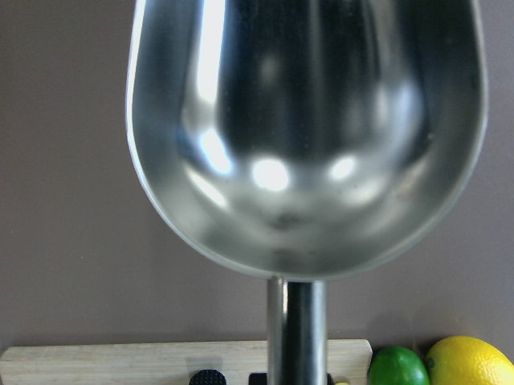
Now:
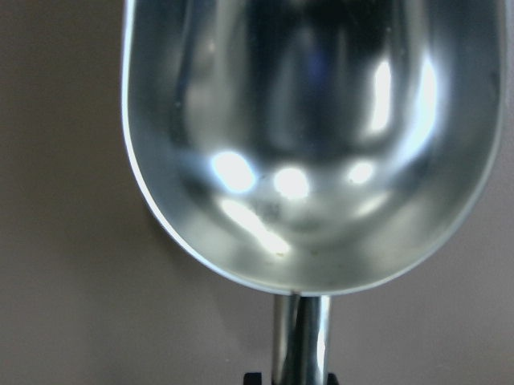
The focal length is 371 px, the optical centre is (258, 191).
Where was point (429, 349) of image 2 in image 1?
[368, 283]
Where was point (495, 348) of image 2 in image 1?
[406, 285]
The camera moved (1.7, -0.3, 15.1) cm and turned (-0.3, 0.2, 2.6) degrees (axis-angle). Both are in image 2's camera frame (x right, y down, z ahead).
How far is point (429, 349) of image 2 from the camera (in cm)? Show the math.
Match in image 1: (368, 283)
Lens distortion: small
Corrected for the turn = (368, 283) rotated by (0.3, -0.2, -2.6) degrees = (370, 276)
Parallax in y = 276 - 349 = -73 px
Pixels from centre = 276 - 191 = 85 px
Depth = (focal length * move down - pixels from centre * move ahead) / parallax = (371 * (-0.3) - 85 * 15.1) / (-73) = (-111.3 - 1283.5) / (-73) = -1394.8 / (-73) = 19.1 cm
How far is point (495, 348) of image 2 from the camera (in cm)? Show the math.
Match in image 1: (406, 285)
Lens distortion: small
Corrected for the turn = (406, 285) rotated by (0.3, -0.2, -2.6) degrees = (408, 276)
Parallax in x = 408 - 495 = -87 px
Pixels from centre = 408 - 258 = 150 px
Depth = (focal length * move right - pixels from centre * move ahead) / parallax = (371 * 1.7 - 150 * 15.1) / (-87) = (630.7 - 2265) / (-87) = -1634.3 / (-87) = 18.8 cm
